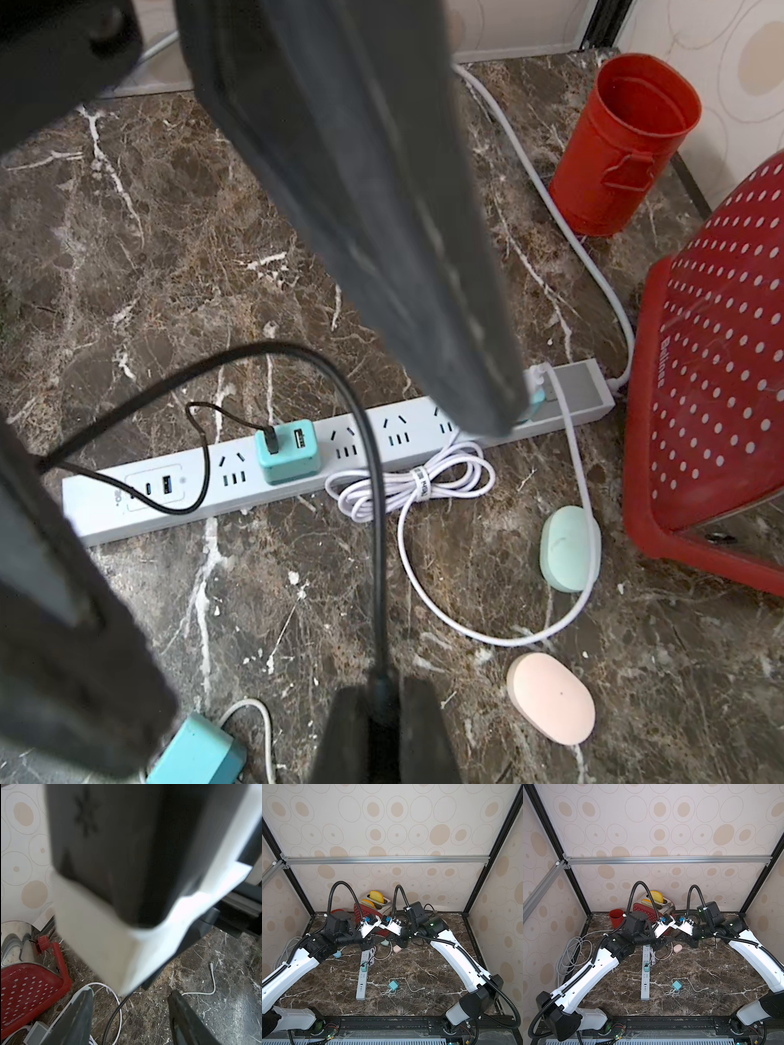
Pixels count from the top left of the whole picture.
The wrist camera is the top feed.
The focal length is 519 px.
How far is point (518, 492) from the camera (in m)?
0.427
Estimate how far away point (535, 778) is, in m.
0.353
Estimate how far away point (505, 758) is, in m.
0.356
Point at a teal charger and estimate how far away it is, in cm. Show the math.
Location: (286, 452)
Edges: (258, 459), (318, 445)
Size in pixels = sqrt((318 - 258)^2 + (459 - 445)^2) = 62 px
Physical size ≈ 4.0 cm
Distance = focal length * physical size / size in pixels = 519 * 4.0 / 62 = 33.5 cm
